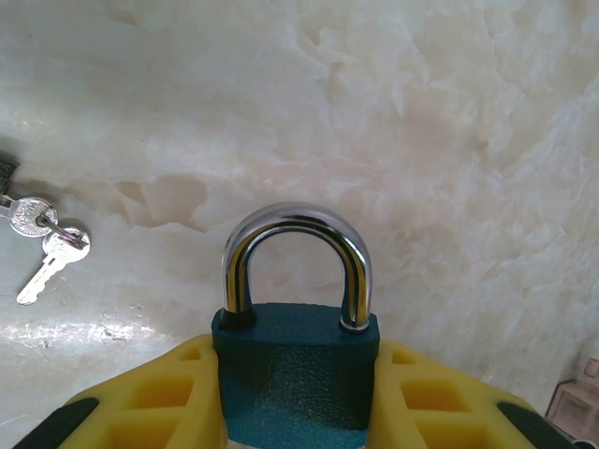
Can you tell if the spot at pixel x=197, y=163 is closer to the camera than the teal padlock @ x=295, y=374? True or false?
false
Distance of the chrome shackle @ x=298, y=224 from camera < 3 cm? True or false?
false
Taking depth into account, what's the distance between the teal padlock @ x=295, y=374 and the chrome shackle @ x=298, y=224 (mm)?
~31 mm
